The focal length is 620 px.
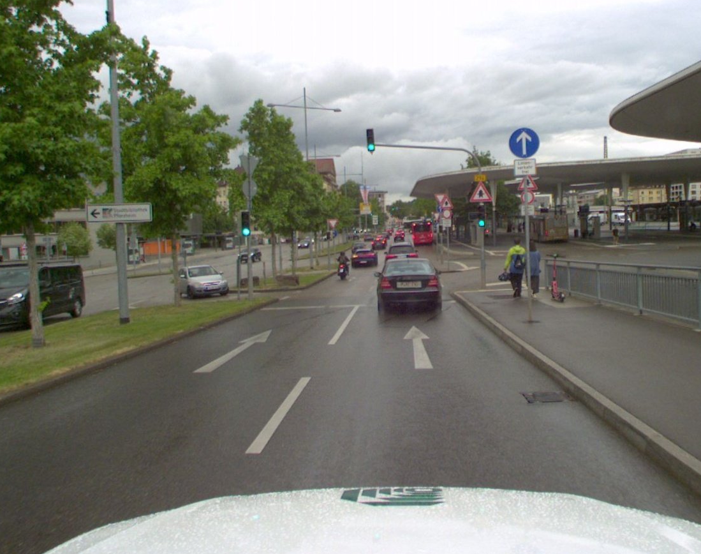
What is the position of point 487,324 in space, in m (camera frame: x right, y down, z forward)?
(2.87, 0.96, 12.71)

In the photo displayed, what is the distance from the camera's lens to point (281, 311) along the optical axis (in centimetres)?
1750

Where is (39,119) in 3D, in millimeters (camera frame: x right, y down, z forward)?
(-5053, -2552, 10336)

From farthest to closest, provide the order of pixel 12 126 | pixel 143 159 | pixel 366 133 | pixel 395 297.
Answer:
pixel 366 133 → pixel 143 159 → pixel 395 297 → pixel 12 126

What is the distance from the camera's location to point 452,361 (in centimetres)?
870

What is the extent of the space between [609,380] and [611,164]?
53.9 metres

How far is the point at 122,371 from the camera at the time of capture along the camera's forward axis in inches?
351

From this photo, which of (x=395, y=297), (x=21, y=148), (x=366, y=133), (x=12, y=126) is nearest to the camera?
(x=21, y=148)

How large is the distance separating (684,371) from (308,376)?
4.39 m

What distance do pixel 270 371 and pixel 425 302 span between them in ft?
24.4

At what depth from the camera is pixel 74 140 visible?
9.67m

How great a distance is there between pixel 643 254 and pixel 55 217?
131 feet

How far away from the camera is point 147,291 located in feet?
116

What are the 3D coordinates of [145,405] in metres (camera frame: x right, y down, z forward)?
(-2.17, 1.34, 6.79)

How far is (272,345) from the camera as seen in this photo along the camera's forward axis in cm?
1101

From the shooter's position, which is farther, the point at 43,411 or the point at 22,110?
the point at 22,110

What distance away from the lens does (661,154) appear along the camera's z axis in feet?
172

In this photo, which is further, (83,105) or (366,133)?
(366,133)

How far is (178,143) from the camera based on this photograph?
1726cm

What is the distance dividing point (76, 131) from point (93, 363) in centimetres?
401

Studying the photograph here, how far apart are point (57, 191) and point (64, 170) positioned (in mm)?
537

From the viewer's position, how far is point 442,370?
26.6 feet

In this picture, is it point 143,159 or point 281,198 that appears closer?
point 143,159
